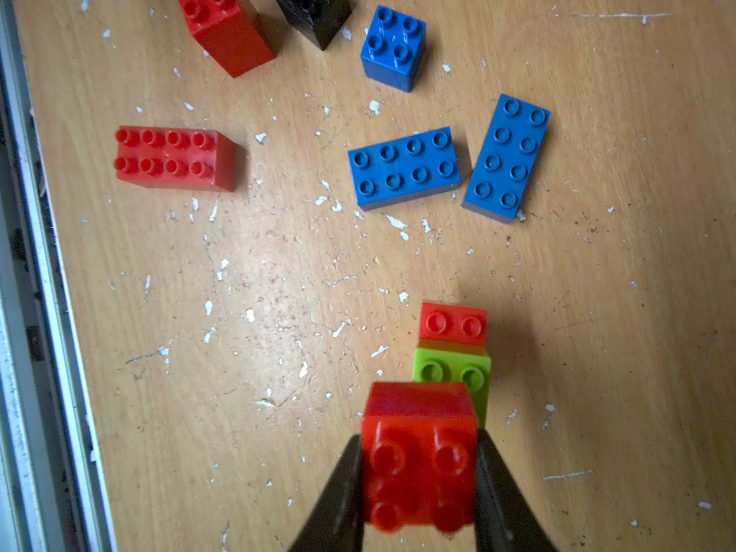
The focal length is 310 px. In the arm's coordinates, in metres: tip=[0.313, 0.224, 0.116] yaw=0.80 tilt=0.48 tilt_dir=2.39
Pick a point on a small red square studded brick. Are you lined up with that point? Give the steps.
Small red square studded brick: pixel (417, 459)
Spot straight below the gripper: (409, 450)
Error right in the picture ≈ 0.001 m
Error up in the picture ≈ 0.006 m (measured in the arm's xy plane; from this camera angle, the point appears below the landing spot)
Picture right, in the arm's axes = (cos(yaw), sin(yaw)) = (cos(0.80), sin(0.80)) = (0.697, 0.717)
Picture up, in the arm's axes = (-sin(yaw), cos(yaw)) = (-0.717, 0.697)
Move = error right * picture right + error up * picture up = 0.001 * (0.697, 0.717) + 0.006 * (-0.717, 0.697) = (-0.004, 0.005) m
Target = tip + move = (0.313, 0.224) + (-0.004, 0.005) = (0.309, 0.229) m
Distance to move = sqrt((-0.004)^2 + 0.005^2) = 0.006 m
Lined up (within 0.02 m)? 0.006 < 0.02, so yes
